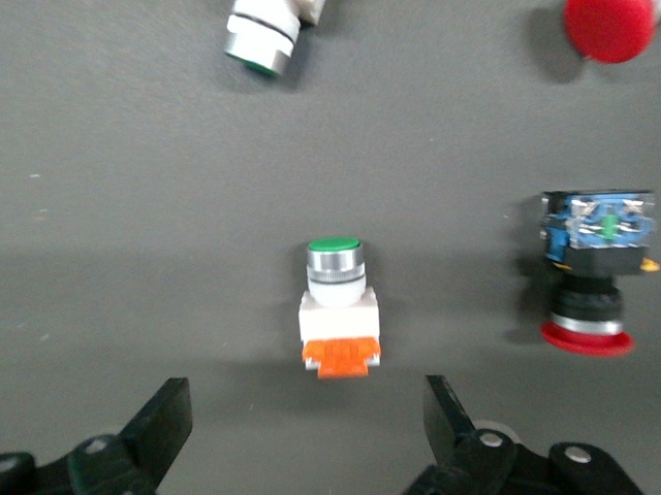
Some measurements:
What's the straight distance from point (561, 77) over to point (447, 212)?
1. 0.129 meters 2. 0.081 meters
2. 0.081 meters
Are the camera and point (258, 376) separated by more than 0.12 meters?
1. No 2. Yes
2. Yes
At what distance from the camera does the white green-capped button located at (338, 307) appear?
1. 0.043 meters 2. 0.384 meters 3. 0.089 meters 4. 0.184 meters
4. 0.184 meters
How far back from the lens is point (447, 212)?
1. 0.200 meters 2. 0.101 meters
1. 0.200 meters
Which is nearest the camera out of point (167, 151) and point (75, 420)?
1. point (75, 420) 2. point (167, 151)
2. point (167, 151)
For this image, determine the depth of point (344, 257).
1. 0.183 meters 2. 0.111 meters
1. 0.183 meters
